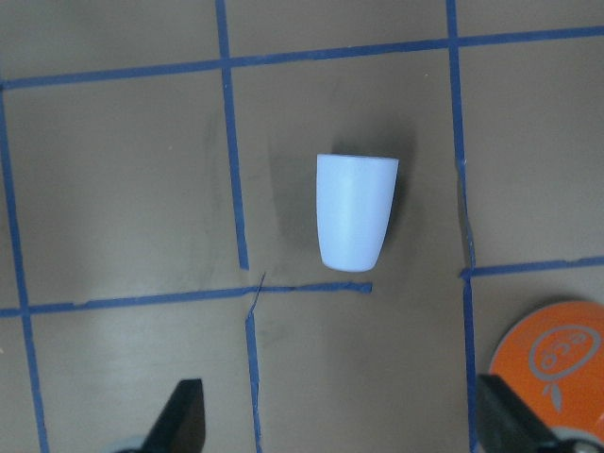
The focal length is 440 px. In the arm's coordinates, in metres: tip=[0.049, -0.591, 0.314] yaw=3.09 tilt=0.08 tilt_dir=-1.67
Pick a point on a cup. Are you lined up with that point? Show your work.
Cup: at (355, 212)
Going straight down, the gripper lands at: (317, 275)
Gap right in the image ≈ 0.035 m
Gap up in the image ≈ 0.066 m
Image right, in the arm's axes = (cos(yaw), sin(yaw)) = (cos(3.09), sin(3.09)) = (-0.999, 0.052)
Image up, in the arm's axes = (-sin(yaw), cos(yaw)) = (-0.052, -0.999)
Move = gap right * image right + gap up * image up = 0.035 * (-0.999, 0.052) + 0.066 * (-0.052, -0.999) = (-0.038, -0.064) m
Goal = tip + move = (0.049, -0.591) + (-0.038, -0.064) = (0.011, -0.655) m
Length of the move = sqrt((-0.038)^2 + (-0.064)^2) = 0.074 m
Lined up (within 0.02 m)? 0.074 >= 0.02, so no
